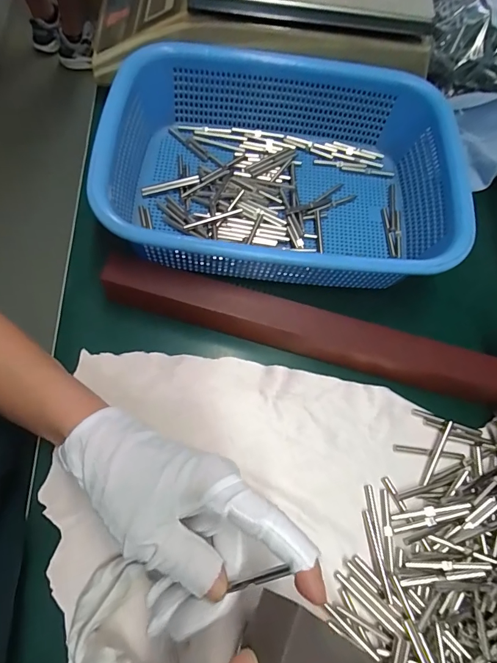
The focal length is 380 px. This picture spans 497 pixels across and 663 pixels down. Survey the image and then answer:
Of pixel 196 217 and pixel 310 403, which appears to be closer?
pixel 310 403

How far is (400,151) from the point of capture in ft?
1.244

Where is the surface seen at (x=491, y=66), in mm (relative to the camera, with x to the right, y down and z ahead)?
(245, -267, 388)

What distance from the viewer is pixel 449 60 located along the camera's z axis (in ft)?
1.213

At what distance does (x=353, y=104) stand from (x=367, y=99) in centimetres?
1.3

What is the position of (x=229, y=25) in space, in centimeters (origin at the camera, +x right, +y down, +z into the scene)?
(-1.7, -26.3, 32.1)

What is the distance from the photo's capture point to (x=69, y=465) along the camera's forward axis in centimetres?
21.0

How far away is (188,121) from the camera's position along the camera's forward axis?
38.2 cm

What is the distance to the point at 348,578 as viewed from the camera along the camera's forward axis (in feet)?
0.849

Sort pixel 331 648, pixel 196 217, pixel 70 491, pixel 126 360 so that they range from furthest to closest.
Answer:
pixel 196 217, pixel 126 360, pixel 70 491, pixel 331 648

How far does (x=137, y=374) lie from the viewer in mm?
293

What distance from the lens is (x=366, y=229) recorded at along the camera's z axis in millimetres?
365

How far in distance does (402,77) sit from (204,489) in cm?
36.7

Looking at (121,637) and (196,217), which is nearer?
(121,637)

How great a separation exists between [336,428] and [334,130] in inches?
11.56

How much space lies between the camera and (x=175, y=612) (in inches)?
7.64

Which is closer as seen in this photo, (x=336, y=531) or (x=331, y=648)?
(x=331, y=648)

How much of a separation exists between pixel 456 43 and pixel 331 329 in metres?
0.316

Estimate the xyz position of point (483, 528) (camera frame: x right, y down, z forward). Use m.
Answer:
(0.161, 0.135, 0.270)

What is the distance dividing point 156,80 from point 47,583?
40.1 cm

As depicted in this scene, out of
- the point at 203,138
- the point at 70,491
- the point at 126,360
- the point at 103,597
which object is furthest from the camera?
the point at 203,138

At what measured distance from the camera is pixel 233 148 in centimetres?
37.9

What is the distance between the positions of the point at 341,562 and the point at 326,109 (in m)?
0.385
